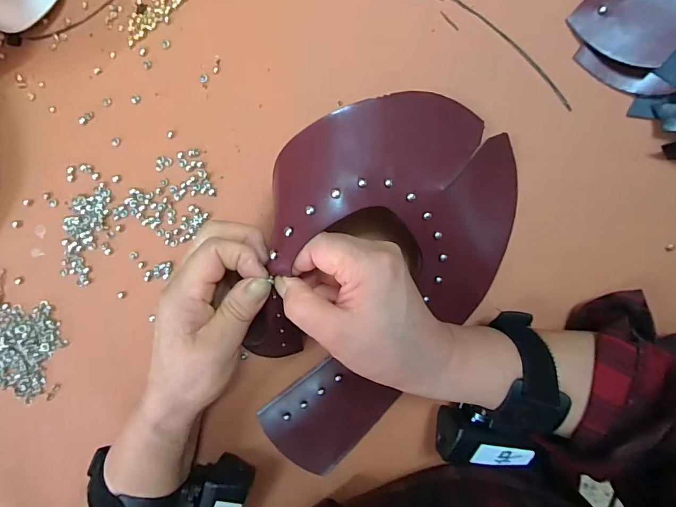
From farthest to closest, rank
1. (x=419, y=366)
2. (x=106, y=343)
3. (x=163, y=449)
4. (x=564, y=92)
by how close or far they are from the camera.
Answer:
1. (x=106, y=343)
2. (x=564, y=92)
3. (x=163, y=449)
4. (x=419, y=366)

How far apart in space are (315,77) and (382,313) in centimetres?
18.0

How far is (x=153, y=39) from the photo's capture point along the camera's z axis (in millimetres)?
295

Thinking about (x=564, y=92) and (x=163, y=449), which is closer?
(x=163, y=449)

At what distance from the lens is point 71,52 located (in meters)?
0.298

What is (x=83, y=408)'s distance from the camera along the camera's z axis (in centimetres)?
31.8

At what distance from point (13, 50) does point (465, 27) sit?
1.083ft

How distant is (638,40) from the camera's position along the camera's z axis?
0.884 ft

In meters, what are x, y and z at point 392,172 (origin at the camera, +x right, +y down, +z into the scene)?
(0.033, -0.049, 0.243)

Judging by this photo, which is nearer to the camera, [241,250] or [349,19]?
[241,250]

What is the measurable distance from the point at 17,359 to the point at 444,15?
0.408 m

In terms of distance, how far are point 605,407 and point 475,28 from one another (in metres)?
0.256

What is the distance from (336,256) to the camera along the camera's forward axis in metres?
0.217

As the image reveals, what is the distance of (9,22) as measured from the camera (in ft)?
0.931

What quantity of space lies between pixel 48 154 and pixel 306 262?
23.0 centimetres

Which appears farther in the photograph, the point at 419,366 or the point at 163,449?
the point at 163,449

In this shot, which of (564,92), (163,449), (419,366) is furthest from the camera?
(564,92)

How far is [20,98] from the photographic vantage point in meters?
0.302

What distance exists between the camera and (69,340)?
0.313m

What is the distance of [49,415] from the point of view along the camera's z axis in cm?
31.9

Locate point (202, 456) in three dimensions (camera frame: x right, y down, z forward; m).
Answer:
(-0.107, 0.159, 0.317)

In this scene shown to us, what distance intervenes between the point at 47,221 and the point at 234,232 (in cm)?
16.5

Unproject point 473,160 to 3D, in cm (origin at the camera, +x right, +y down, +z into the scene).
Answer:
(8.8, -6.0, 26.3)
